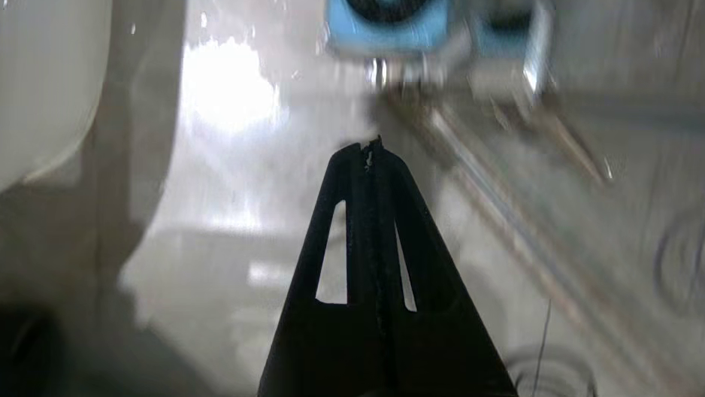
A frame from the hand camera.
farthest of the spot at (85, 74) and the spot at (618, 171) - the spot at (618, 171)
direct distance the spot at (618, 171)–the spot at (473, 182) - 0.166 m
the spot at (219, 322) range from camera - 0.596 m
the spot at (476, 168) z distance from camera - 0.557 m
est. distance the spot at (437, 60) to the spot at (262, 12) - 0.198 m
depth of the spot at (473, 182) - 0.565 m
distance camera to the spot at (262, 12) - 0.505 m
